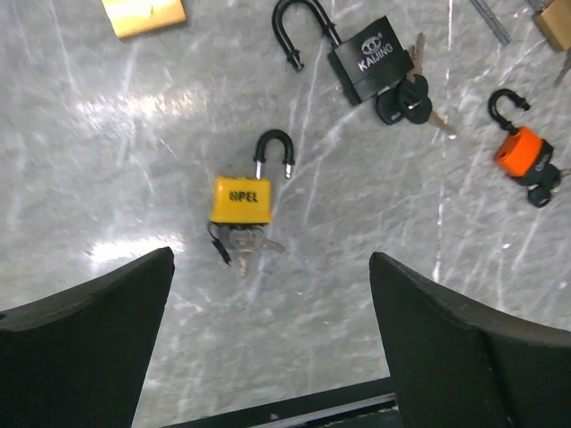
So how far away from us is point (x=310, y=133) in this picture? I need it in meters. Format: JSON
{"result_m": 0.299}
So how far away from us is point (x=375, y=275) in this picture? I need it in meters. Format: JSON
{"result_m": 0.139}
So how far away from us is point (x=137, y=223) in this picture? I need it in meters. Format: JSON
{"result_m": 0.284}
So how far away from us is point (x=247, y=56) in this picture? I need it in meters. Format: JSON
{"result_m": 0.274}
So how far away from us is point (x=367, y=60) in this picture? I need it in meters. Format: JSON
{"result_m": 0.269}
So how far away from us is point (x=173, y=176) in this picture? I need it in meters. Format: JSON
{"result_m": 0.282}
